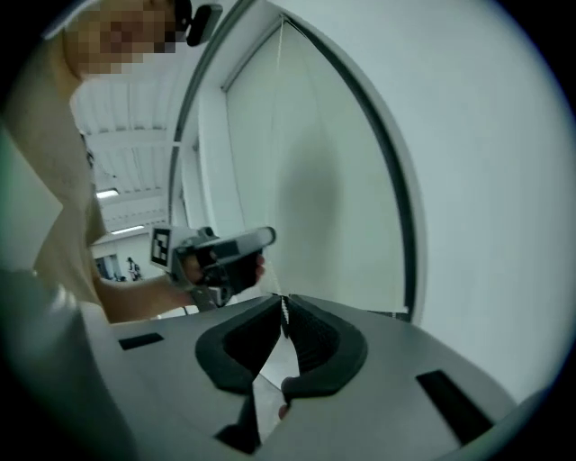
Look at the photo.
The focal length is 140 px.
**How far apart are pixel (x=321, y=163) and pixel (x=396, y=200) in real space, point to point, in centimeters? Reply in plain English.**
The vector from pixel (x=321, y=163) to pixel (x=396, y=200) has a length of 30 centimeters.

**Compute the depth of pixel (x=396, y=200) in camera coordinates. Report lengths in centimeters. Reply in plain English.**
From the viewpoint of this photo, pixel (x=396, y=200) is 34 centimeters away.

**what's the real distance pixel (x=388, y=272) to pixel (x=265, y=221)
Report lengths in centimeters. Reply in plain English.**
Pixel (x=265, y=221) lies at a distance from pixel (x=388, y=272) of about 62 centimeters.

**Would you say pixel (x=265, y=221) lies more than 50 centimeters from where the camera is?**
yes

